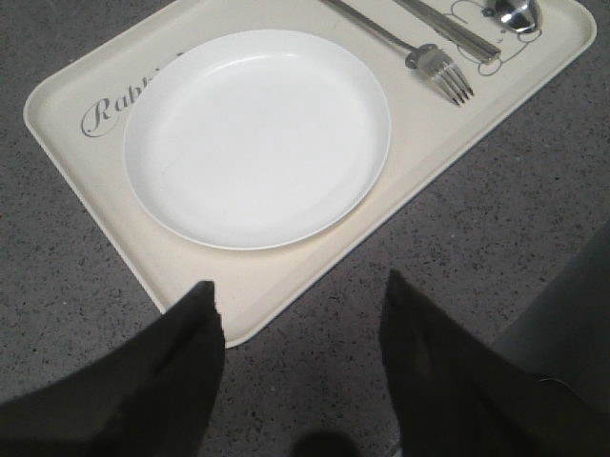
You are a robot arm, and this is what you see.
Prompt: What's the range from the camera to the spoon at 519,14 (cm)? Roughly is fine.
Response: about 37 centimeters

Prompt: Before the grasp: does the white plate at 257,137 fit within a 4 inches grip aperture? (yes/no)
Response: no

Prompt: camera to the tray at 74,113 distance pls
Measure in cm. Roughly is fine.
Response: about 37 centimeters

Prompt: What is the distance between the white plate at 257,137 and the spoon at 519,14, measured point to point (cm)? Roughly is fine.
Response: about 23 centimeters

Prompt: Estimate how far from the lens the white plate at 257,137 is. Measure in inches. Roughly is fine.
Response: about 13 inches

